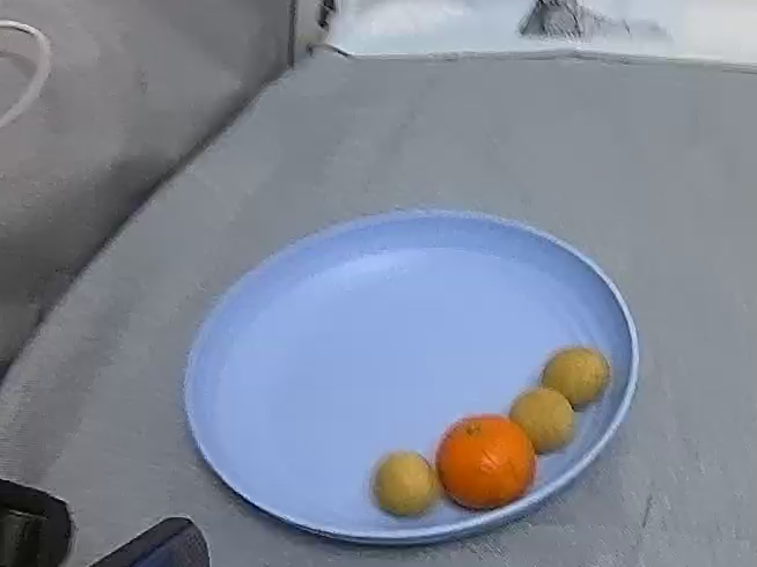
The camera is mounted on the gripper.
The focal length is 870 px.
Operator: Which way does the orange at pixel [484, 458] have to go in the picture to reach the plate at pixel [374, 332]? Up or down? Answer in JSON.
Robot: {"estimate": "up"}
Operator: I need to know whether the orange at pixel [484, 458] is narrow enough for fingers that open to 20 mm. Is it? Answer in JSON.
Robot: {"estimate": false}
